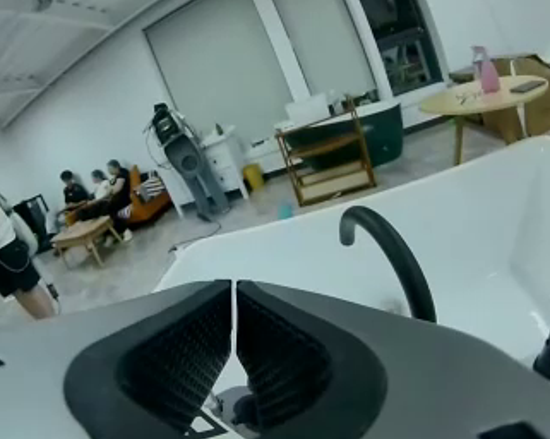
viewer distance to point 240,76 (feet): 8.6
relative depth point 259,88 wrt point 418,168 (feet): 2.1
Euclidean distance point 263,141 to point 240,76 (feet): 2.7
